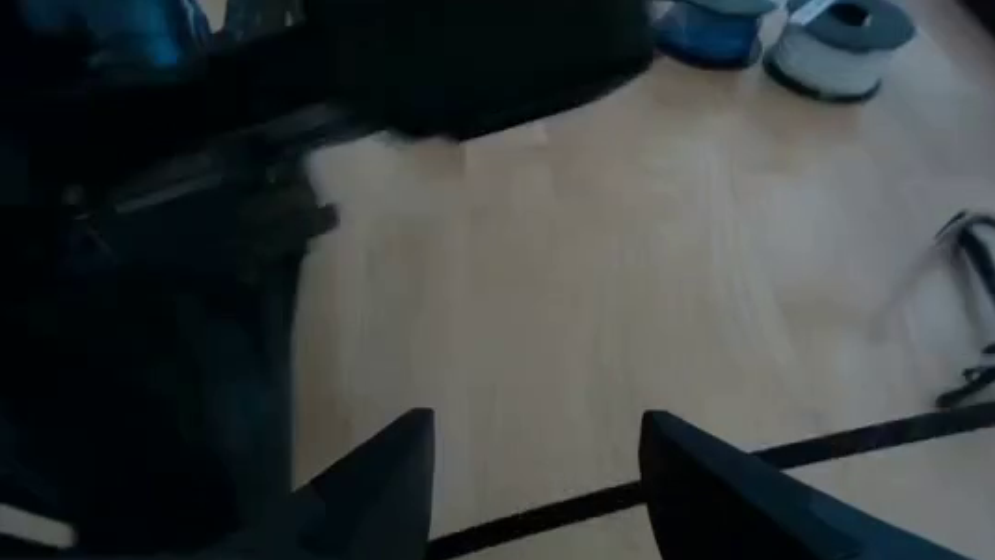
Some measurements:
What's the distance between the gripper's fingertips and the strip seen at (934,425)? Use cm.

Approximately 19.5 cm.

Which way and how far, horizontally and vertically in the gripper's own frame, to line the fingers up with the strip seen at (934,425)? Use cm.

Right 15.8 cm / down 5.4 cm.

